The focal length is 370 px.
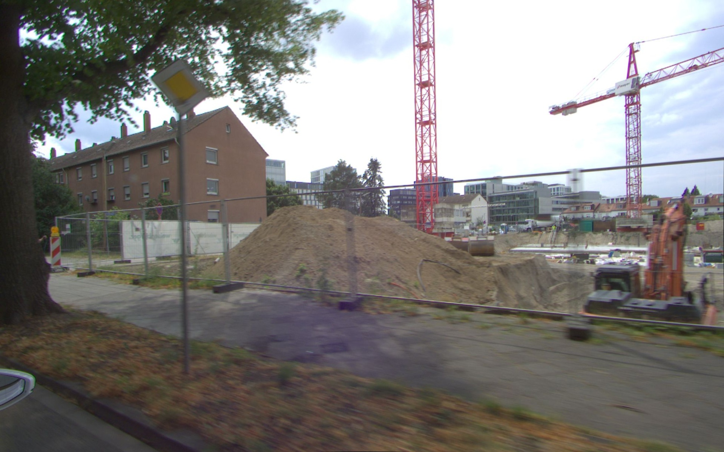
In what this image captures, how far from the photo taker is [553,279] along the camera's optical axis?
22.8m

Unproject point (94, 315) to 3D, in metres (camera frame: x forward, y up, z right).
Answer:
(6.03, -1.29, -4.37)

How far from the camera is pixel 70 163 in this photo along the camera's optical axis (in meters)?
44.1

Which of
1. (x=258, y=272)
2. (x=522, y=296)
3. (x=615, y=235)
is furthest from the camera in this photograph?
(x=615, y=235)

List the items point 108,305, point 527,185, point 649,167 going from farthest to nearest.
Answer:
point 108,305 > point 527,185 > point 649,167

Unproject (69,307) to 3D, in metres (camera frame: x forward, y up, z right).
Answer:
(6.76, -1.31, -5.35)

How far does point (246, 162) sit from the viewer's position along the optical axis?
37136 mm

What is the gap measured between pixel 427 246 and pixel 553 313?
744 centimetres

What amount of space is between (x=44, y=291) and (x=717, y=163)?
9.20 m

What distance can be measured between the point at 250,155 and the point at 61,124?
102 ft

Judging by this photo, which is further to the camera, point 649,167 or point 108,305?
point 108,305

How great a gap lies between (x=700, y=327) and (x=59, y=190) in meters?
37.8

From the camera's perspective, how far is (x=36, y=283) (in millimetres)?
5833

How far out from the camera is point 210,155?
36.9 m

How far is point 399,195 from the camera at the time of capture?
601 centimetres

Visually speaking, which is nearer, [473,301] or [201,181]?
[473,301]

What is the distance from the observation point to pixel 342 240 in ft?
50.2

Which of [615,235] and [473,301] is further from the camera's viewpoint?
[615,235]

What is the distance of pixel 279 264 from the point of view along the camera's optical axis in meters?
13.4

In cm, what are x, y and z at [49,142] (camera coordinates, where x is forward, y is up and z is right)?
(676, 160, -572)

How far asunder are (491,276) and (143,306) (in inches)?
555

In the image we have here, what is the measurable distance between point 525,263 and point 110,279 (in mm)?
19160

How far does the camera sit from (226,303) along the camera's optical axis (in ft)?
23.0
